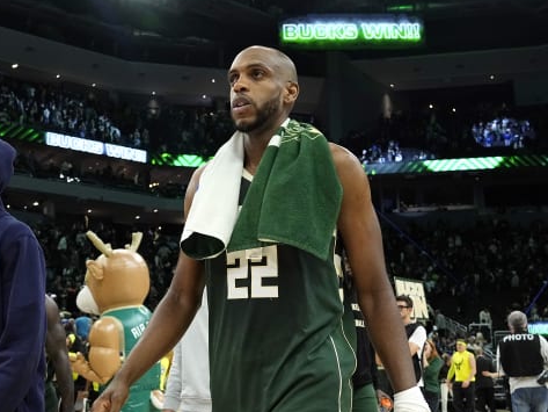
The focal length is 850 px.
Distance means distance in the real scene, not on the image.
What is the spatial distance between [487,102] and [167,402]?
122ft

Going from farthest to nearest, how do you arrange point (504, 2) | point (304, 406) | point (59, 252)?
point (504, 2), point (59, 252), point (304, 406)

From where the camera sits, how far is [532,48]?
35872mm

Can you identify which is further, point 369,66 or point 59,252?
point 369,66

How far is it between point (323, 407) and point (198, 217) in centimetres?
68

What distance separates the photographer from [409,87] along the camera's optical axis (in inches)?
1554

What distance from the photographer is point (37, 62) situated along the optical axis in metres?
34.2

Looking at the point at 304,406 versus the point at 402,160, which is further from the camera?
the point at 402,160

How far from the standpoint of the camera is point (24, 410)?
2.71m

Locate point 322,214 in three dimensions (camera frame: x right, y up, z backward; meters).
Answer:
(0.15, -0.02, -2.55)

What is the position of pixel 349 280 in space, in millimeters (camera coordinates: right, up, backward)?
(259, -255, -2936)

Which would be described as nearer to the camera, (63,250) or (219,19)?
(63,250)

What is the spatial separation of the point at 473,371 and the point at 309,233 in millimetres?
14525

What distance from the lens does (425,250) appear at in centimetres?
3365

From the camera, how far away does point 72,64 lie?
3489 centimetres

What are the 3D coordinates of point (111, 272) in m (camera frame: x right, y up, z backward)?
(-1.10, -0.45, -5.82)

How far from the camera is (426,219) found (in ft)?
121

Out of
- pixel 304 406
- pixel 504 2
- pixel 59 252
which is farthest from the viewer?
pixel 504 2

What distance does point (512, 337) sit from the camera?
9.94 meters

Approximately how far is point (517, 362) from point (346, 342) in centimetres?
749

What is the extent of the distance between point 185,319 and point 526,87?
3721 centimetres

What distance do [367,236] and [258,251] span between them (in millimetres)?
357

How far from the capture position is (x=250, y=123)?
108 inches
